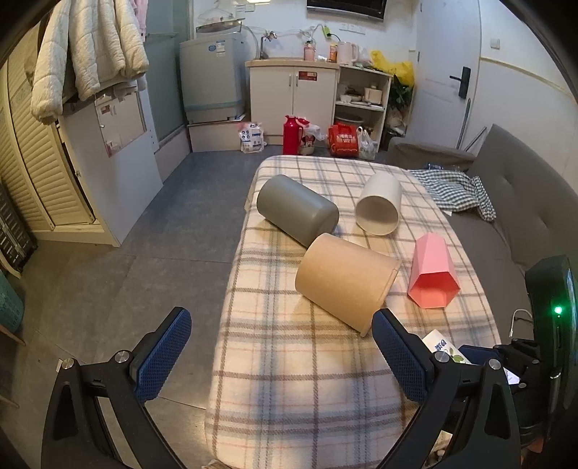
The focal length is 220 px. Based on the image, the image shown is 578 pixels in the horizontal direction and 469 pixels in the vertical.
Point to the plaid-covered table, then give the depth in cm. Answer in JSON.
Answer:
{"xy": [307, 378], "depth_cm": 18.9}

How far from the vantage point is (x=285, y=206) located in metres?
0.283

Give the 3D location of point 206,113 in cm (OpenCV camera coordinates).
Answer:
(-63.0, -112.4, 155.8)

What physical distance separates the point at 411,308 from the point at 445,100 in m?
1.788

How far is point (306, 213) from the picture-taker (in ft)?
0.882

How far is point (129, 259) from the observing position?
3.074 ft

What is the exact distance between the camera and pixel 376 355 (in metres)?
0.202

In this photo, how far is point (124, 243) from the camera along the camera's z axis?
1012mm

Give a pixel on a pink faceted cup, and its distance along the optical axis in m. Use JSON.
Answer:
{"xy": [433, 274], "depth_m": 0.206}

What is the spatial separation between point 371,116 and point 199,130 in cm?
159.5

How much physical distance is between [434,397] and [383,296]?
13.0 cm

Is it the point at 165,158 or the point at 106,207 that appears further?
the point at 165,158

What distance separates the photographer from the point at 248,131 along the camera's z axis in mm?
1623

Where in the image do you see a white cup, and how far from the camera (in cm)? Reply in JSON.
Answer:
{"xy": [379, 205], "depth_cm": 32.1}

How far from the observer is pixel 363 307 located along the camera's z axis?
0.177 meters

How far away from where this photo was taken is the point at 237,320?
0.233 m

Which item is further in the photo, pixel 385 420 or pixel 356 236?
pixel 356 236

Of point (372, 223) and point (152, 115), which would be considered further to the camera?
point (152, 115)

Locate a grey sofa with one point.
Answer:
[523, 201]

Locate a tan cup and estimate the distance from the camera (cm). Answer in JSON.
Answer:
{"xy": [346, 281], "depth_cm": 18.8}

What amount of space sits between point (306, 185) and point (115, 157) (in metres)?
1.079

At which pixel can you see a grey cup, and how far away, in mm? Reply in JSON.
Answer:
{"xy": [296, 209], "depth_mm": 276}

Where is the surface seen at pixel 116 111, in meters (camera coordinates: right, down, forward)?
(-0.865, -0.713, 0.762)
